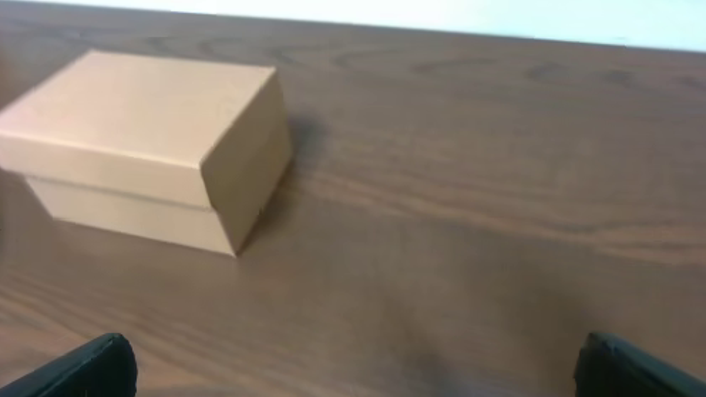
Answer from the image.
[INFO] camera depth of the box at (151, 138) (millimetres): 328
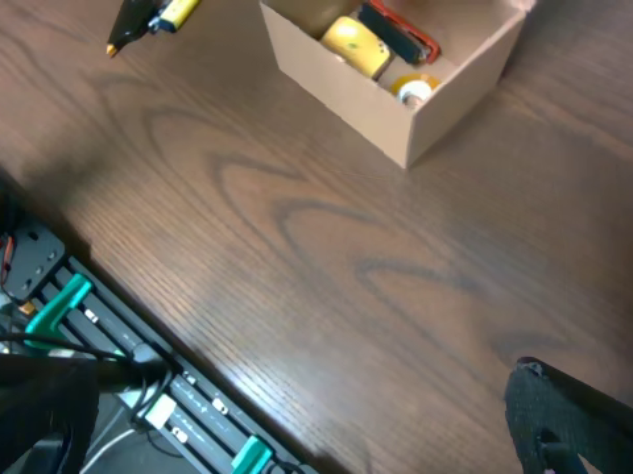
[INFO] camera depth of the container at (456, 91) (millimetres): 370
